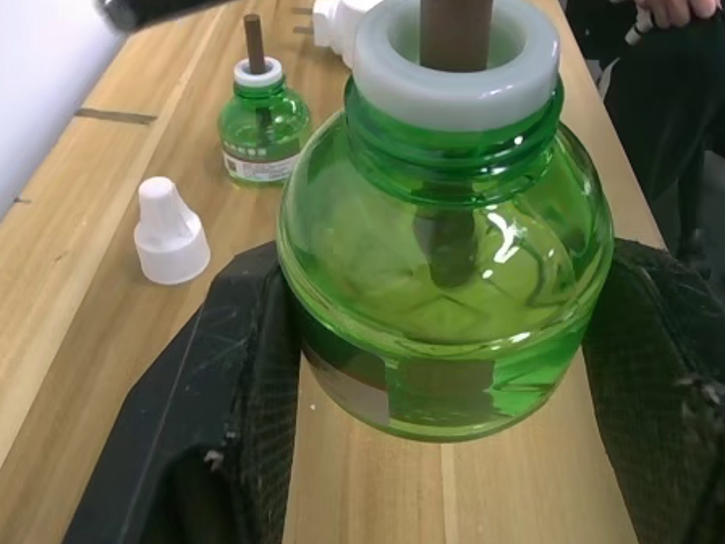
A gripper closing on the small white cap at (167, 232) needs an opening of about 26 mm.
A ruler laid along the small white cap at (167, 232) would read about 44 mm.
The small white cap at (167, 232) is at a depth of 252 mm.
